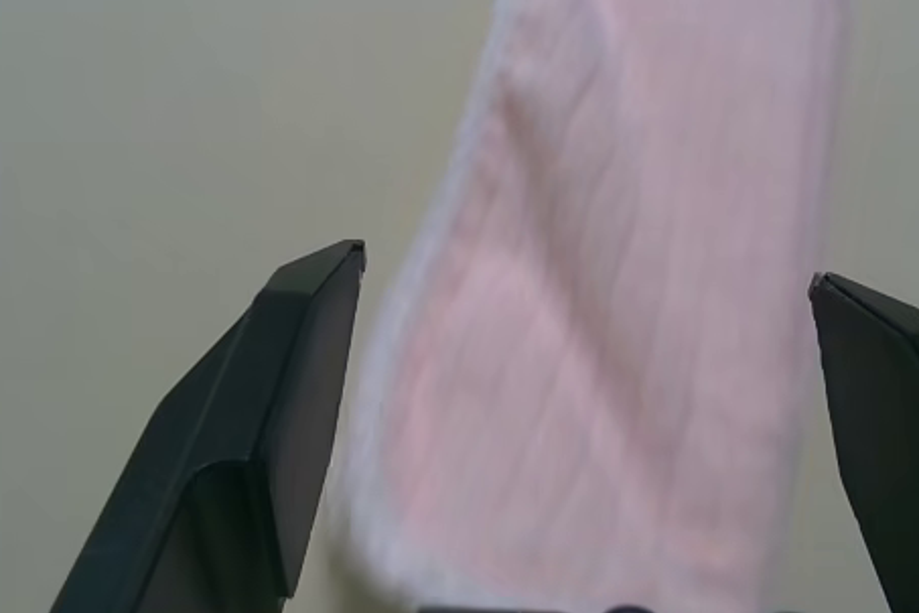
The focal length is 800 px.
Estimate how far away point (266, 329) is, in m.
0.10
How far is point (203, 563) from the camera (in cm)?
7.9
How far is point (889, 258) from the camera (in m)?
0.22
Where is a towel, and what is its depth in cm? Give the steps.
Location: (662, 159)
Edge pixels: (452, 158), (821, 196)
Apparent size = √((821 - 452)² + (196 - 158)²) = 371 px
Actual size ≈ 10.6 cm
Distance from the camera = focal length × actual size / apparent size = 800 × 10.6 / 371 = 22.9 cm
